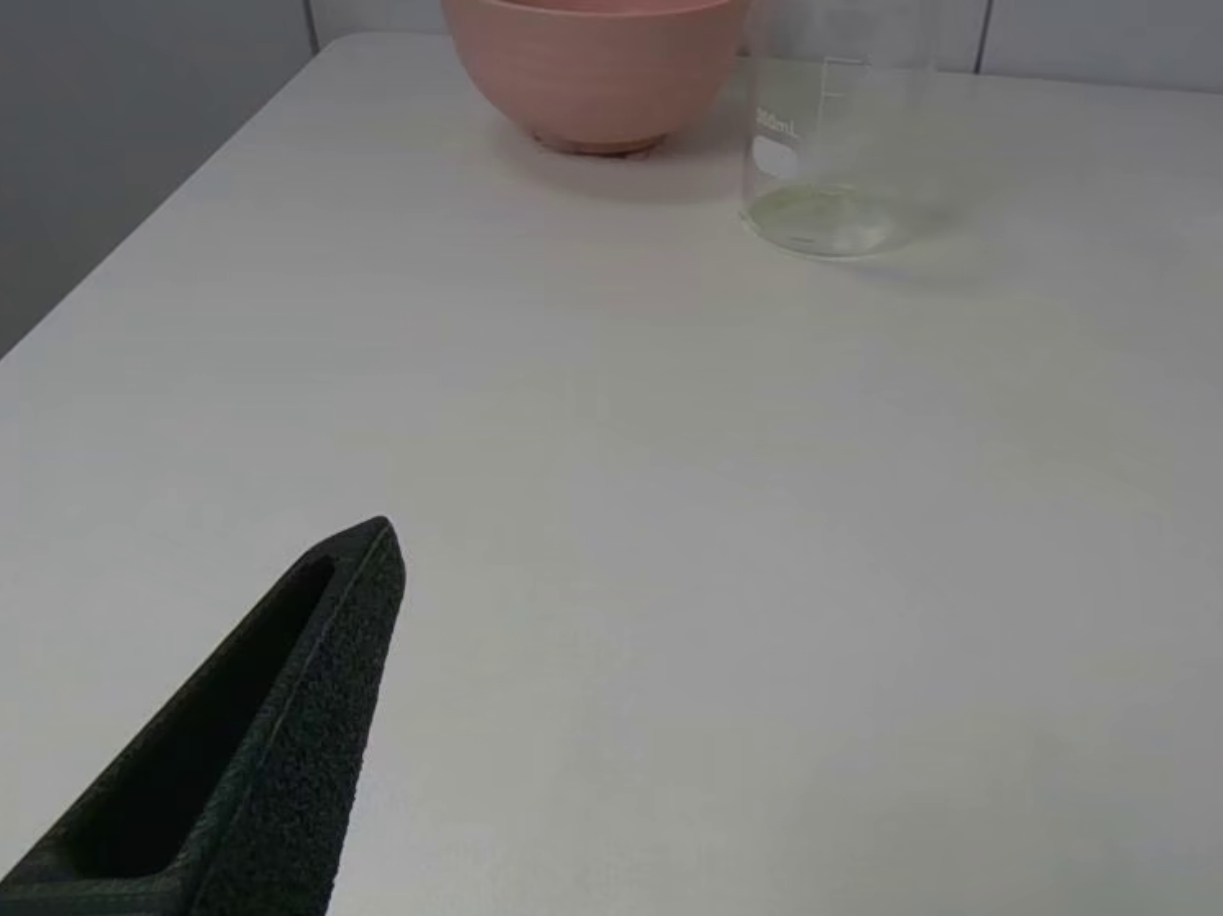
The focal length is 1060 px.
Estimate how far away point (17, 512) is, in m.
0.31
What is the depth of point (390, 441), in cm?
34.5
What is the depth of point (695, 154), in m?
0.53
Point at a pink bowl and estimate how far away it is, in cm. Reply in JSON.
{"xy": [604, 71], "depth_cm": 46.1}
